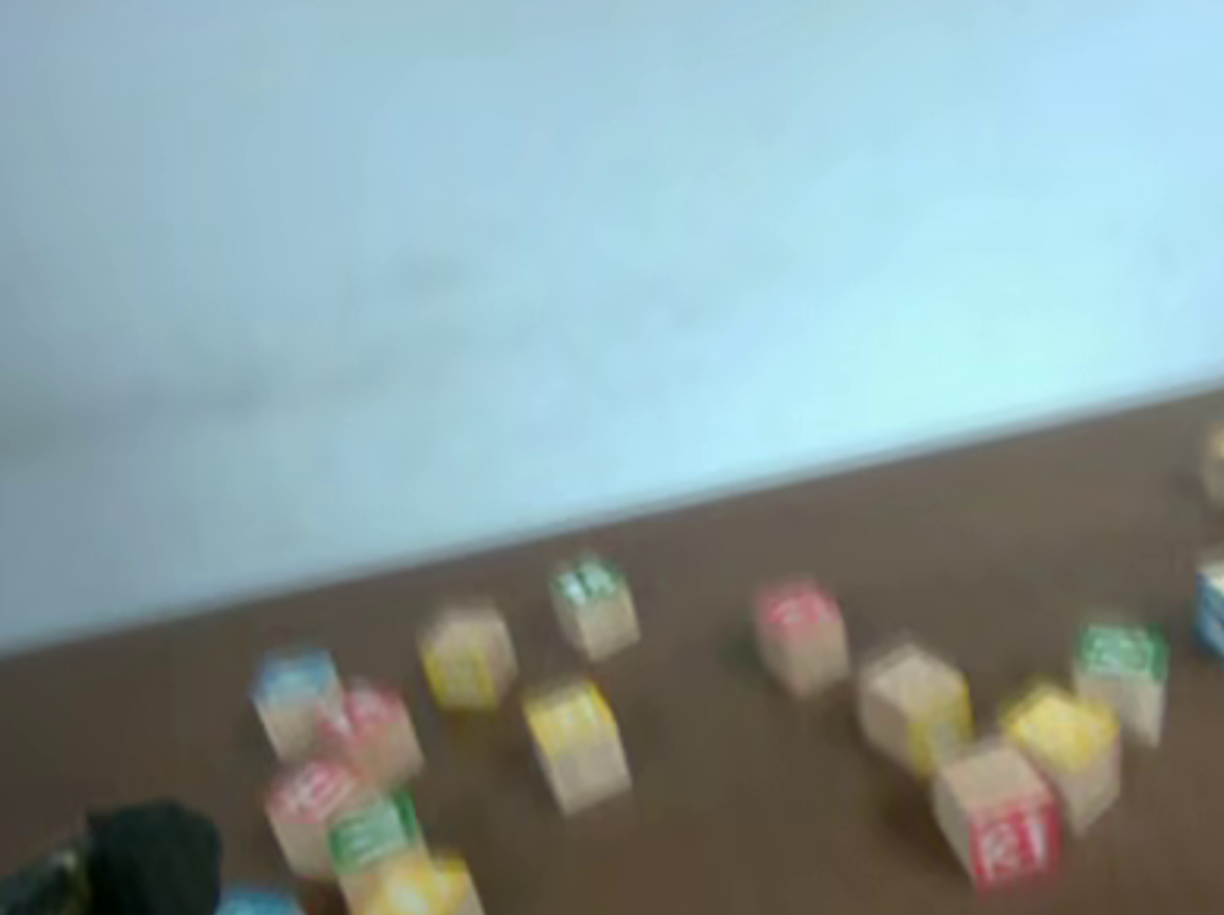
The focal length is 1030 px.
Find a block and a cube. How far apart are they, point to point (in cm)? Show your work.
Block: pixel (910, 683), depth ≈ 40.1 cm
Cube: pixel (992, 797), depth ≈ 34.0 cm
Offset in the image plane ≈ 3.1 cm
Depth offset = 40.1 - 34.0 = 6.1 cm
Straight-line distance = sqrt(offset in the image plane^2 + depth offset^2) = sqrt(3.1^2 + 6.1^2) = 6.8 cm
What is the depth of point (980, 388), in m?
0.666
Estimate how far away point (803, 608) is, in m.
0.463
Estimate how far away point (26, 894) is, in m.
0.071
